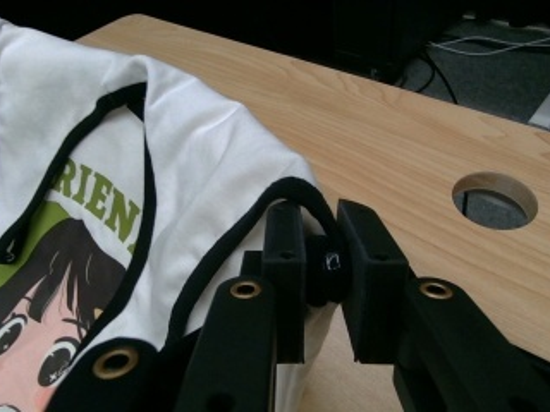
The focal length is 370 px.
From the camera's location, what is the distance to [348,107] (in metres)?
0.325

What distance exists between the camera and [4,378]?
0.673 ft

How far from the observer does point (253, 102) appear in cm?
35.2

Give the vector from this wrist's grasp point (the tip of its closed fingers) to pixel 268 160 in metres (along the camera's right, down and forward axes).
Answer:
(-0.013, -0.023, 0.027)

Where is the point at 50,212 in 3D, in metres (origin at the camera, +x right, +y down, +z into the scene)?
(-0.150, 0.004, 0.252)

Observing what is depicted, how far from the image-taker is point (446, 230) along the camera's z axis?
0.743ft

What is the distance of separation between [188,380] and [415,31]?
1726mm

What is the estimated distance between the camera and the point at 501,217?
237 mm

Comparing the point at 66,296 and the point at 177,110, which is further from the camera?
the point at 66,296

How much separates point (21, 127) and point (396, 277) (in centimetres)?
26.0

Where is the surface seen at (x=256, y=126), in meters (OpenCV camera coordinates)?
(-0.008, -0.035, 0.163)

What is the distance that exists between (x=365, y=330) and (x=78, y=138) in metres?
0.210

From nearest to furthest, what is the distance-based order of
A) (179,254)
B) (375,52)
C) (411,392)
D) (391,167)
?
(411,392) → (179,254) → (391,167) → (375,52)

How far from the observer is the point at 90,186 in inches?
8.83

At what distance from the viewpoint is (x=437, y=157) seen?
10.57 inches

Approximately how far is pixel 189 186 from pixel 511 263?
0.180 metres

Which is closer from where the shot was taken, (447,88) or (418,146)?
(418,146)

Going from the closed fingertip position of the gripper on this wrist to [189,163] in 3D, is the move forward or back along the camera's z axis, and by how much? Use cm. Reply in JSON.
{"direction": "forward", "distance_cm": 5.5}

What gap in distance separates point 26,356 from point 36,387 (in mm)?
22

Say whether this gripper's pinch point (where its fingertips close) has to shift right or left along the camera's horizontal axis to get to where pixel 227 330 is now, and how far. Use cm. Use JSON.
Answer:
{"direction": "left", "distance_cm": 1.9}

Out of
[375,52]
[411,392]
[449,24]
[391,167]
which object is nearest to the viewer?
[411,392]

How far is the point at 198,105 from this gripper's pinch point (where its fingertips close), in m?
0.091

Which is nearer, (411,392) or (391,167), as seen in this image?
(411,392)

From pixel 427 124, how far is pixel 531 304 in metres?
0.157

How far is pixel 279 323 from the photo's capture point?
0.074 m

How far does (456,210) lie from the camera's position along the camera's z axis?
235 mm

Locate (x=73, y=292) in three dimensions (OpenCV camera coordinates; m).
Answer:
(-0.123, 0.053, 0.230)
